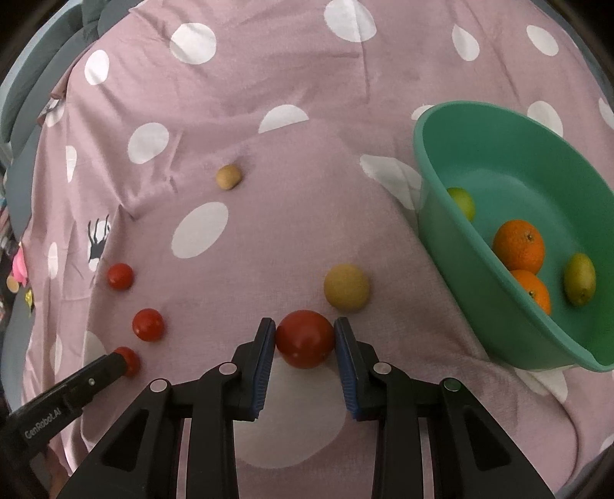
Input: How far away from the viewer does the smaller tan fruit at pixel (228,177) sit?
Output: In this image, the depth of the smaller tan fruit at pixel (228,177) is roughly 9.0 in.
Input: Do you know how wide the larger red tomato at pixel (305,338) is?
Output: The larger red tomato at pixel (305,338) has a width of 1.1 in.
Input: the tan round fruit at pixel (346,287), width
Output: The real-world width of the tan round fruit at pixel (346,287) is close to 1.1 in.
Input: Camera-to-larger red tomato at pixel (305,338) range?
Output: The depth at the larger red tomato at pixel (305,338) is 4.2 in.
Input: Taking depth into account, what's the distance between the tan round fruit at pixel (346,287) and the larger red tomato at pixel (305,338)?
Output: In the real scene, the tan round fruit at pixel (346,287) and the larger red tomato at pixel (305,338) are separated by 1.5 in, point to point.
